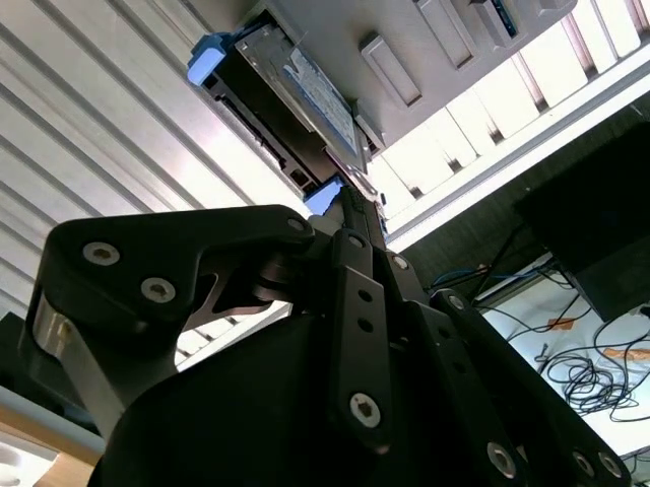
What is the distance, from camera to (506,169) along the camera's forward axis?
1.127ft

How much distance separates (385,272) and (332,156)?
77 mm

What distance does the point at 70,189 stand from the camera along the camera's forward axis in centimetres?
35.6

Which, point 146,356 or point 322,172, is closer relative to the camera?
point 146,356

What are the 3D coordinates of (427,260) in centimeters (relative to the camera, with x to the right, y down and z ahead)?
(35.4, 6.5, 137.8)

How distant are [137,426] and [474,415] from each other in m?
0.056

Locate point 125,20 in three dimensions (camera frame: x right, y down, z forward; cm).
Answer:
(-14.3, -15.9, 28.7)

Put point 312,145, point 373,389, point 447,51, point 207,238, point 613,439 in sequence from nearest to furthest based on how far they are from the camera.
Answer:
point 373,389, point 207,238, point 312,145, point 447,51, point 613,439

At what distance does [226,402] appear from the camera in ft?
0.206

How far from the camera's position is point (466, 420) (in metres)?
0.070

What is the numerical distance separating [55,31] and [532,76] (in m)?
0.357

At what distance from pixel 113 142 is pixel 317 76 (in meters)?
0.189

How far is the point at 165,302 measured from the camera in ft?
0.238

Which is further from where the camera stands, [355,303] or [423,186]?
[423,186]

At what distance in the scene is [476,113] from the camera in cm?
31.9

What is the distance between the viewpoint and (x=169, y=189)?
356 millimetres

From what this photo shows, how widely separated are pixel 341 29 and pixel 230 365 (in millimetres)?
273

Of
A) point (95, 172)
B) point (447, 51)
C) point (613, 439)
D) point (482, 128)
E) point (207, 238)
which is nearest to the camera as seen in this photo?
point (207, 238)

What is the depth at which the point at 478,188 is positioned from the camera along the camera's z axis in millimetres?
353

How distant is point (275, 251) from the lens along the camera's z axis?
106mm

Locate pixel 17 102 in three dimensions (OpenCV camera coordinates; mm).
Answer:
(-244, -110, 317)

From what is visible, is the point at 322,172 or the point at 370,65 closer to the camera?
the point at 322,172

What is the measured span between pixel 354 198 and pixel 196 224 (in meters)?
0.077
